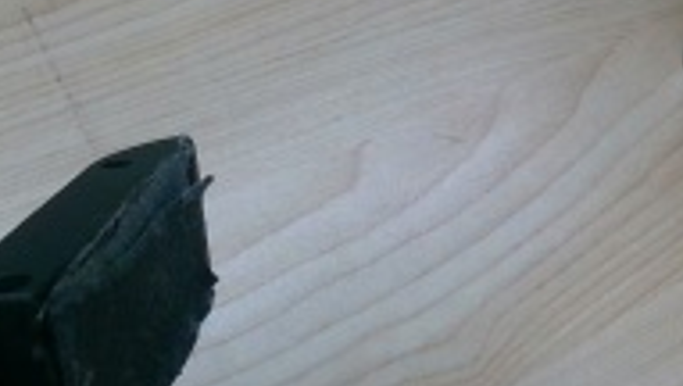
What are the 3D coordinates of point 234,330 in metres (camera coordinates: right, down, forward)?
(-0.027, 0.036, 0.205)

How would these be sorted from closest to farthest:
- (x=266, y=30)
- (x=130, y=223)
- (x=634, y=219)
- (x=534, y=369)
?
(x=130, y=223), (x=534, y=369), (x=634, y=219), (x=266, y=30)

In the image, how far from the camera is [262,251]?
0.22m

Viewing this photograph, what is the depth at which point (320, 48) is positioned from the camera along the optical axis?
260 millimetres

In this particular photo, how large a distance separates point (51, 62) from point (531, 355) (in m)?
0.17

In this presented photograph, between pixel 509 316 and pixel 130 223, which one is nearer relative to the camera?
pixel 130 223

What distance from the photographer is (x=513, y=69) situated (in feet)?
0.86

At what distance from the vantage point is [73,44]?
9.94 inches

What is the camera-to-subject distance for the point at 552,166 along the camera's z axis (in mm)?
240

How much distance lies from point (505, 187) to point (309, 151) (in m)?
0.06

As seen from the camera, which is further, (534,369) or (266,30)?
(266,30)

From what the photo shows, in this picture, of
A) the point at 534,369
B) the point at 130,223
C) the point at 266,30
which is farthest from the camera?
the point at 266,30

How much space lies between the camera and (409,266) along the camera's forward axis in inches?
8.60

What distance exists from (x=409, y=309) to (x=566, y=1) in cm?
14.0

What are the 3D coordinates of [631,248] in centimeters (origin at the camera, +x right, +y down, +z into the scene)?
(8.8, 1.7, 22.5)

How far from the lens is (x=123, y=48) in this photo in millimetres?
253

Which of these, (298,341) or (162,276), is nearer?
(162,276)

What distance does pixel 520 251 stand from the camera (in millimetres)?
223

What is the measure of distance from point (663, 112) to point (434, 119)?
81 mm

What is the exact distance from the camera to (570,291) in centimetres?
21.7

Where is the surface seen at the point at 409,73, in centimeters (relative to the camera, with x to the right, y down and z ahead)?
(2.3, -3.9, 25.6)

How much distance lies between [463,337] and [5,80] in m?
0.15

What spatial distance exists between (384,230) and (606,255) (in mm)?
67
